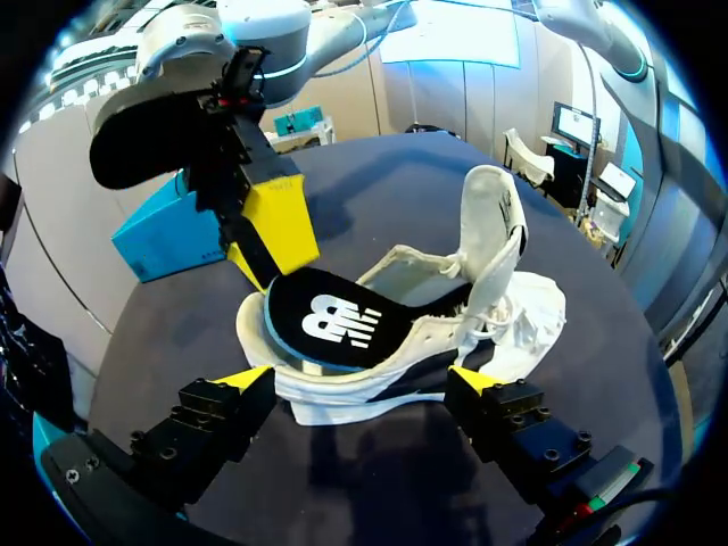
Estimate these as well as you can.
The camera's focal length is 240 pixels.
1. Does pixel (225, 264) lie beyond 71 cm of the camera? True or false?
false
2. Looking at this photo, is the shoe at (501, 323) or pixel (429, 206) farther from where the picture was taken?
pixel (429, 206)
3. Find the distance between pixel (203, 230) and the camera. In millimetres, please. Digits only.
335
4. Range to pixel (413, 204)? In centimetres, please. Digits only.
41.7
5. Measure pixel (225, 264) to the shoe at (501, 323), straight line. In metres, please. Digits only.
0.408
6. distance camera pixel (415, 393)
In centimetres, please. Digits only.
15.7
